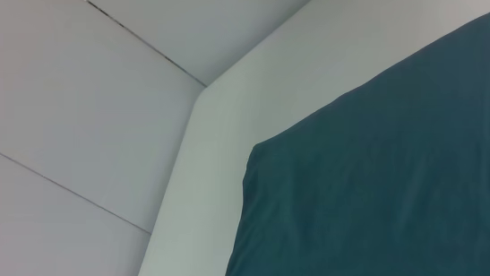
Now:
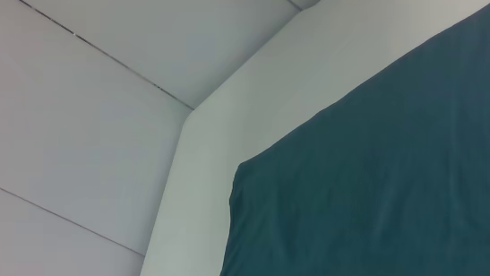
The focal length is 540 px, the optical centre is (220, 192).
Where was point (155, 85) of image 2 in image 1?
[168, 59]
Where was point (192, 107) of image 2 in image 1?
[204, 84]
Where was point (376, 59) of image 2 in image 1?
[406, 43]
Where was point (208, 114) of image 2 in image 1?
[221, 92]
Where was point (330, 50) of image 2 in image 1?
[356, 32]
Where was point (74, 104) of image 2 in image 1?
[85, 75]
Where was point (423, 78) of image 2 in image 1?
[457, 65]
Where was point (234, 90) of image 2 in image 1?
[249, 69]
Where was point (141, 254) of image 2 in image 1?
[148, 232]
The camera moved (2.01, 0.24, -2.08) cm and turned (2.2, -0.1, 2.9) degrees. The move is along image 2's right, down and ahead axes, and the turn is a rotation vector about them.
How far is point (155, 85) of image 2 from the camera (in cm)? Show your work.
Same point in image 1: (168, 59)
Lens distortion: small
Without the rotation = (168, 59) rotated by (-2.2, 0.1, -2.9) degrees = (163, 84)
Shift in x = 163 − 155 = 8 px, too small to triangulate
Depth by eye ≈ 119.3 cm
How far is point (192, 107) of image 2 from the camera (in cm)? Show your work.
Same point in image 1: (204, 84)
Lens distortion: small
Without the rotation = (204, 84) rotated by (-2.2, 0.1, -2.9) degrees = (200, 106)
Shift in x = 200 − 192 = 8 px, too small to triangulate
Depth by eye ≈ 123.7 cm
